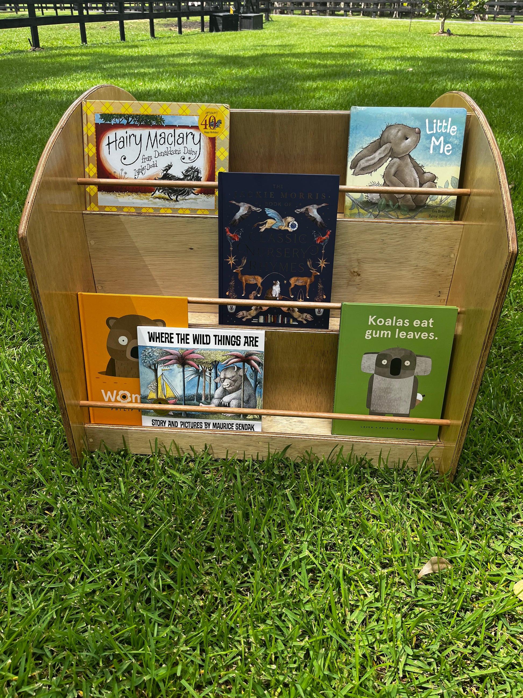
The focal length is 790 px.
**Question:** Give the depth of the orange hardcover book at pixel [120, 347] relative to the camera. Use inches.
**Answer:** 61.3 in

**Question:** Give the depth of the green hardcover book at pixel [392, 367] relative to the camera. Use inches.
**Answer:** 60.0 in

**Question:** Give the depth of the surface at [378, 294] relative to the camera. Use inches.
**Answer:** 65.0 in

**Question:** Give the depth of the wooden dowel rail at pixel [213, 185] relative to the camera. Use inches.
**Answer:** 60.6 in

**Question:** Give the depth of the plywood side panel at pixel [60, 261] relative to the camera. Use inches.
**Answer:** 57.9 in

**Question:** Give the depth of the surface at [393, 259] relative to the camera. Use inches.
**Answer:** 62.8 in

